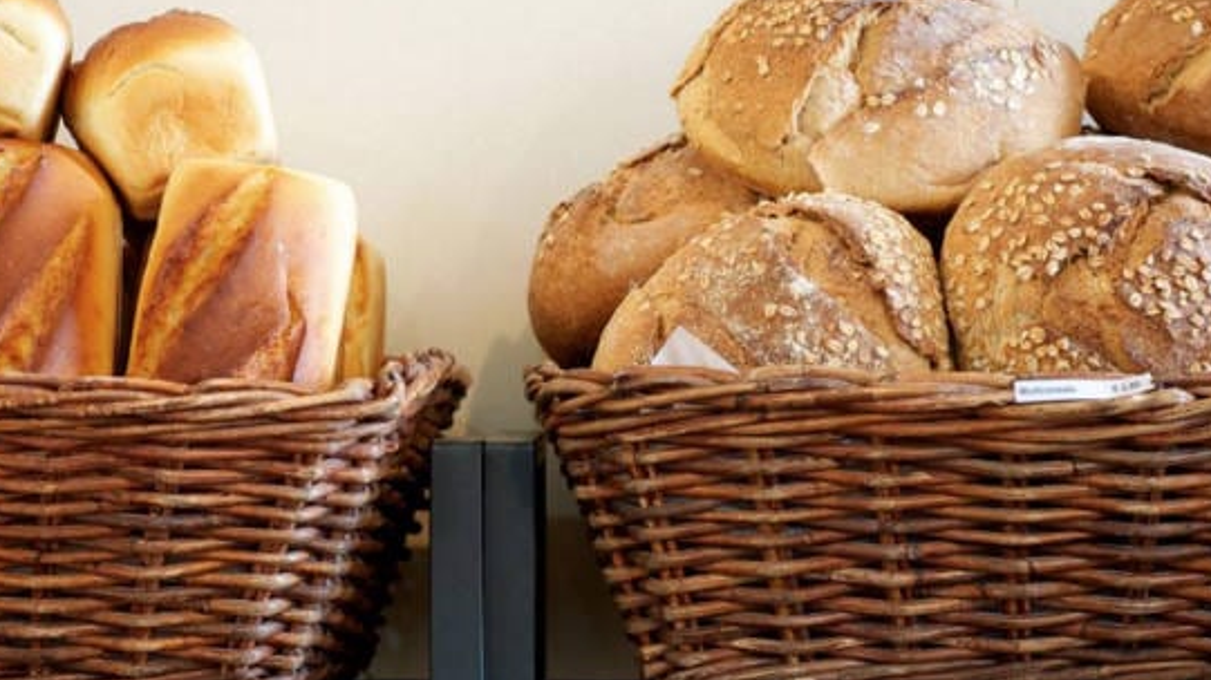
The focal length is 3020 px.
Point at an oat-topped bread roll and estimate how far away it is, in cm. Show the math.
Location: (874, 79)
Edge pixels: (679, 79), (1077, 86)
Apparent size = sqrt((1077 - 679)^2 + (86 - 79)^2) = 398 px
Physical size: about 21.2 cm
Depth = focal length * physical size / apparent size = 3020 * 21.2 / 398 = 160.9 cm
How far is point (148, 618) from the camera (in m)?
1.495
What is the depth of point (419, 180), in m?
1.888
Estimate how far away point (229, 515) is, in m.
1.487
